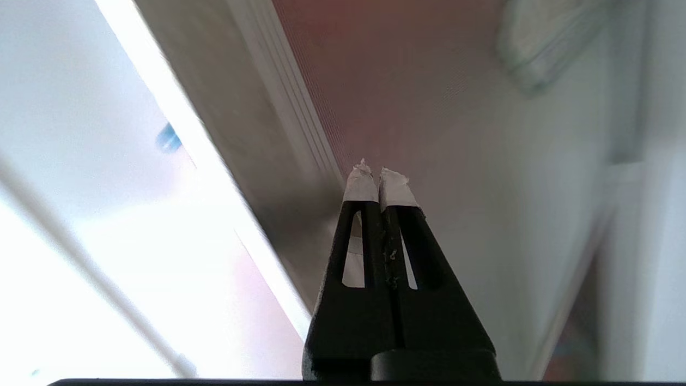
In this photo, of point (608, 331) and point (195, 216), the one closer to the camera is point (608, 331).
The z-distance from the camera to point (36, 321) is 1.10 m.
The camera is separated from point (116, 303) by 1.08 m.
The estimated distance from point (36, 321) to point (608, 331) is 1.57 m.
